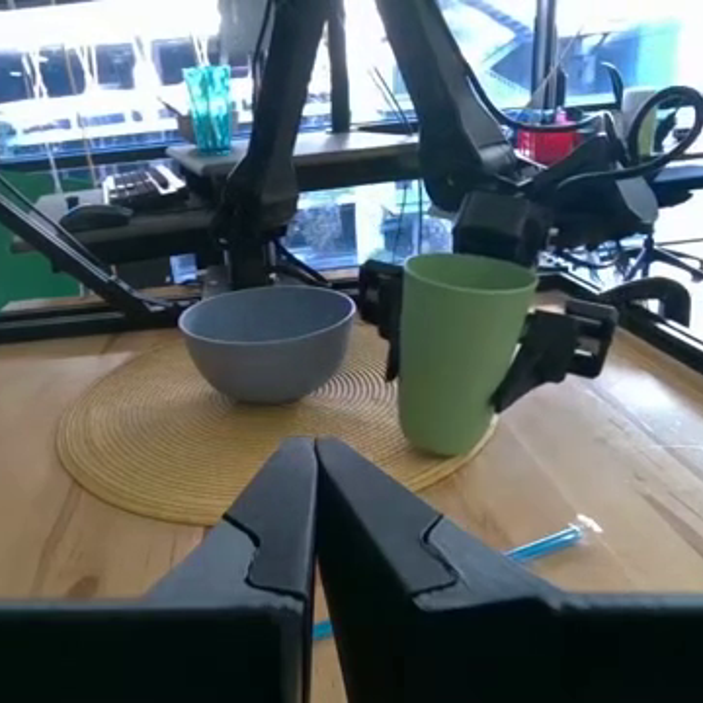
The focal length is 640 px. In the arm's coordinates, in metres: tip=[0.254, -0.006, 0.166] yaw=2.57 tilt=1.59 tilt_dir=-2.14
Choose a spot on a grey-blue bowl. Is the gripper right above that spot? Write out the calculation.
Grey-blue bowl: pixel (258, 360)
Going straight down, the gripper lands: below the image
Offset right in the image ≈ -0.024 m
Offset up in the image ≈ 0.342 m
Image right, in the arm's axes = (cos(yaw), sin(yaw)) = (cos(2.57), sin(2.57)) = (-0.841, 0.541)
Image up, in the arm's axes = (-sin(yaw), cos(yaw)) = (-0.541, -0.841)
Move = offset right × image right + offset up × image up = -0.024 × (-0.841, 0.541) + 0.342 × (-0.541, -0.841) = (-0.165, -0.301) m
Target = tip + move = (0.254, -0.006) + (-0.165, -0.301) = (0.089, -0.307) m
Length of the move = √((-0.165)² + (-0.301)²) = 0.343 m
Lined up (within 0.02 m)? 0.343 ≥ 0.02, so no
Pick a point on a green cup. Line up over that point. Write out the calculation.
Green cup: pixel (479, 348)
Going straight down, the gripper lands: below the image
Offset right in the image ≈ 0.116 m
Offset up in the image ≈ 0.277 m
Image right, in the arm's axes = (cos(yaw), sin(yaw)) = (cos(2.57), sin(2.57)) = (-0.841, 0.541)
Image up, in the arm's axes = (-sin(yaw), cos(yaw)) = (-0.541, -0.841)
Move = offset right × image right + offset up × image up = 0.116 × (-0.841, 0.541) + 0.277 × (-0.541, -0.841) = (-0.247, -0.170) m
Target = tip + move = (0.254, -0.006) + (-0.247, -0.170) = (0.007, -0.176) m
Length of the move = √((-0.247)² + (-0.170)²) = 0.300 m
Lined up before the move (within 0.02 m)? 0.300 ≥ 0.02, so no
